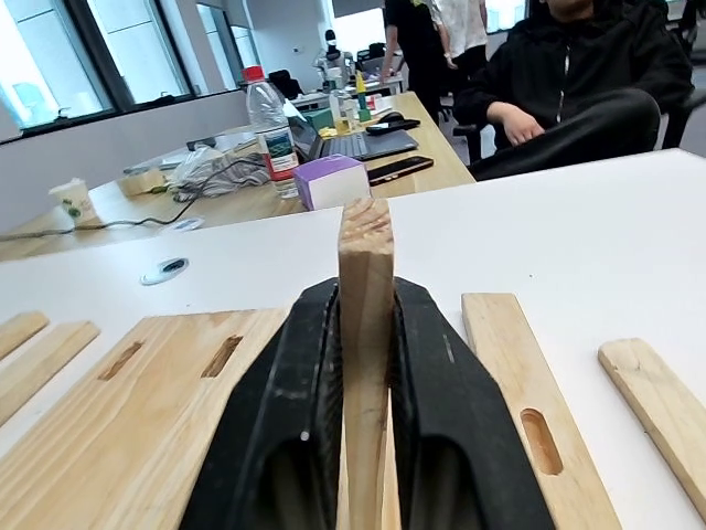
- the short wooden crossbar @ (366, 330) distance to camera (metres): 0.079
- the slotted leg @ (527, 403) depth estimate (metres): 0.164
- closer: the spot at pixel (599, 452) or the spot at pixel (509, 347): spot at pixel (599, 452)
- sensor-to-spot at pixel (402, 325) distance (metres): 0.073
